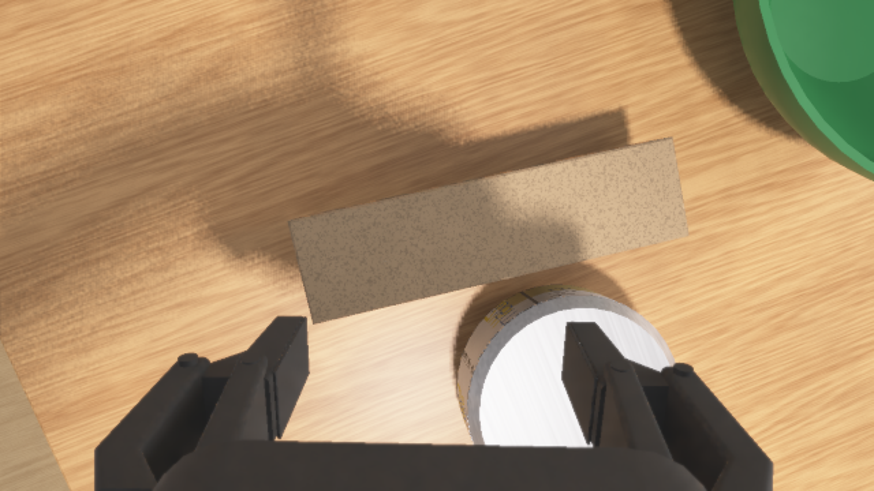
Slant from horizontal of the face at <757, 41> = 77 deg
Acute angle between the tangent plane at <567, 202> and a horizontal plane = 0 deg
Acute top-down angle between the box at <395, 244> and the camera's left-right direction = 12 deg
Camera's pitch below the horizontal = 82 deg
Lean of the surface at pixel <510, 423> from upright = 90 deg
